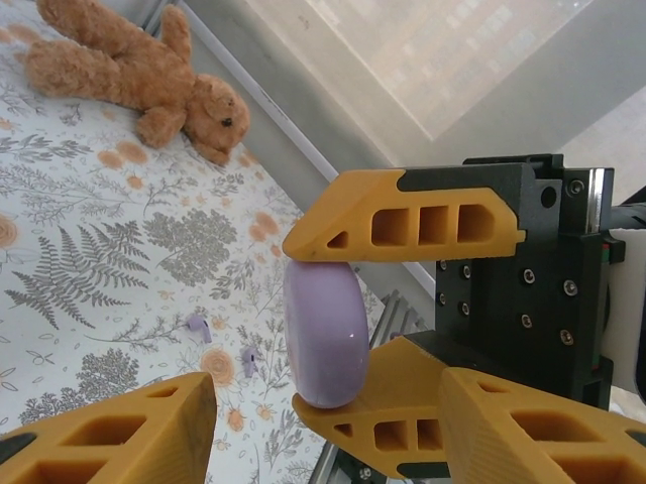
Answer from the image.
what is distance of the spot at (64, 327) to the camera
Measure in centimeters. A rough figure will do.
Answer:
Its depth is about 33 cm.
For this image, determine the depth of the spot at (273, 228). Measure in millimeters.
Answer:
Roughly 645 mm from the viewpoint.
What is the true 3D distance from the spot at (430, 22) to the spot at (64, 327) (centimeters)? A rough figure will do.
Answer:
Somewhere around 71 cm.
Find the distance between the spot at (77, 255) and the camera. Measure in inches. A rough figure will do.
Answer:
It's about 15 in away.
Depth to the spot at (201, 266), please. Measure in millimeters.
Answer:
About 482 mm.
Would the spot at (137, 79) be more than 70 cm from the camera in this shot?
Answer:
no
